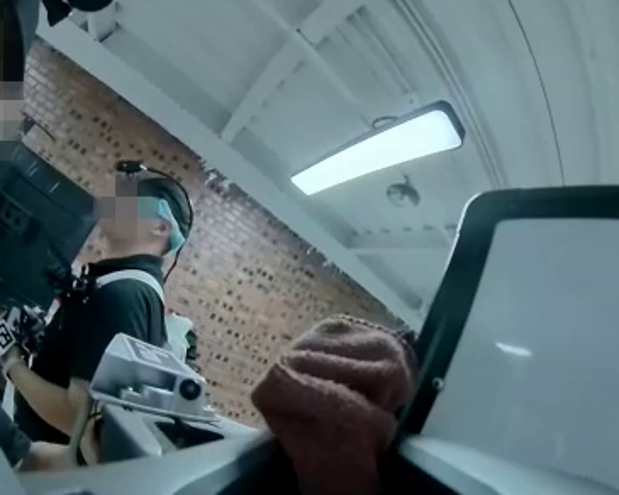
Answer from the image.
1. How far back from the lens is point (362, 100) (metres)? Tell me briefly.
1.38 m from the camera.
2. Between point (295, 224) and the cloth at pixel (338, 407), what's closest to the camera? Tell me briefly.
The cloth at pixel (338, 407) sits closer.
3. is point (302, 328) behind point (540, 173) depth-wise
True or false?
True.
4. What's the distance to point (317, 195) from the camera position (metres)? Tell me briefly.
About 2.51 m.
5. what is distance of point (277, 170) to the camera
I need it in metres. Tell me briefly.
2.36 m.
